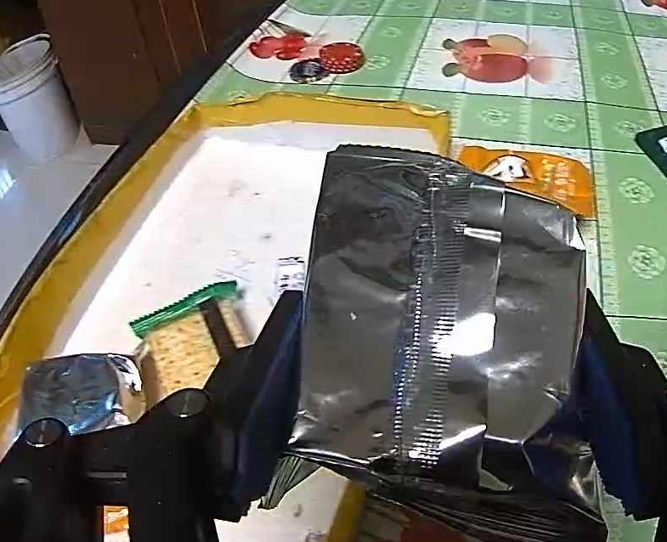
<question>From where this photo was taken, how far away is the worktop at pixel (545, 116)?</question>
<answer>341 millimeters</answer>
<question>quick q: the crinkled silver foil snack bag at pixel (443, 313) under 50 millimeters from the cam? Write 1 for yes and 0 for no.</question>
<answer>0</answer>
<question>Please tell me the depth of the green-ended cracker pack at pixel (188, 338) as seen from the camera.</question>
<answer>245 millimeters</answer>
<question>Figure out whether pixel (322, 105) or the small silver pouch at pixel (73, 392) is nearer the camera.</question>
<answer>the small silver pouch at pixel (73, 392)</answer>
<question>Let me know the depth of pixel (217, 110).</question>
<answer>347 millimeters</answer>
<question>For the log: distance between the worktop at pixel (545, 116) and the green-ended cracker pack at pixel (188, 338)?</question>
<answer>280 millimeters</answer>
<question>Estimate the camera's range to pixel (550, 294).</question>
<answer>99 millimeters</answer>
